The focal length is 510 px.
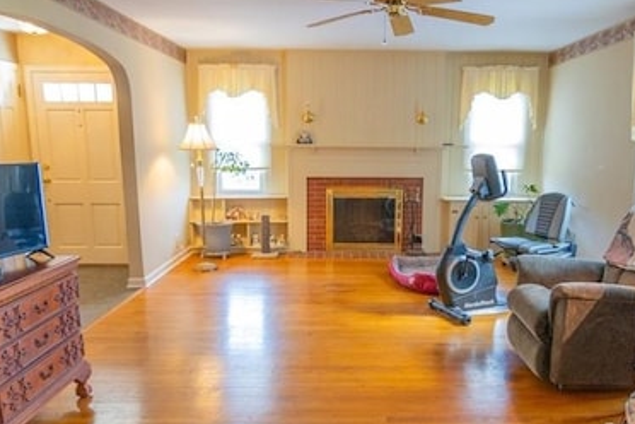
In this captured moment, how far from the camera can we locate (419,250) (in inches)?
240

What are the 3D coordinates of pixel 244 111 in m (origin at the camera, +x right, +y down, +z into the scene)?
(-0.87, -1.21, 6.46)

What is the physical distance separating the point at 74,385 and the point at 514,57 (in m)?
5.65

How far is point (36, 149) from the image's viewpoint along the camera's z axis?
5.69 metres

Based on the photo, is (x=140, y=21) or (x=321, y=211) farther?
(x=321, y=211)

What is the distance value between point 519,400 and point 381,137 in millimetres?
4100

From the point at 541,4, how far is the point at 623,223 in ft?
5.93

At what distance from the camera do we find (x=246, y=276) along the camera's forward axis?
5414mm

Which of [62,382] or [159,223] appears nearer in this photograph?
[62,382]

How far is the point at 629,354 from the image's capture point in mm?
2667

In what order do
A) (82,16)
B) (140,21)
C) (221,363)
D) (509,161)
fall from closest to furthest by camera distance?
(221,363)
(82,16)
(140,21)
(509,161)

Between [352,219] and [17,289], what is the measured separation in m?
4.47

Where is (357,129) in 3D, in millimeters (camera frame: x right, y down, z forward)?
(510, -993, 6267)

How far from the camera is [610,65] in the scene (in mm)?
4604

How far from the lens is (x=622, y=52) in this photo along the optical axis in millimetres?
4382

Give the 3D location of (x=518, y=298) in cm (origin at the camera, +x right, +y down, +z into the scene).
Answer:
(128, 55, 312)

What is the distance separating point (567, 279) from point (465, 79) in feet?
11.2

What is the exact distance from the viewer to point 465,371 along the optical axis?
302 centimetres

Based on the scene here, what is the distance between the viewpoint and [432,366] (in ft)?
10.2

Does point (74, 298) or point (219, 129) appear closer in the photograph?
point (74, 298)

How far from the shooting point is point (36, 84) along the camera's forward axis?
18.4 feet

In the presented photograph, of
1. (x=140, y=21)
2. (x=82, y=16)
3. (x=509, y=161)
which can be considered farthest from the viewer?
(x=509, y=161)

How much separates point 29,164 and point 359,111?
4141 mm
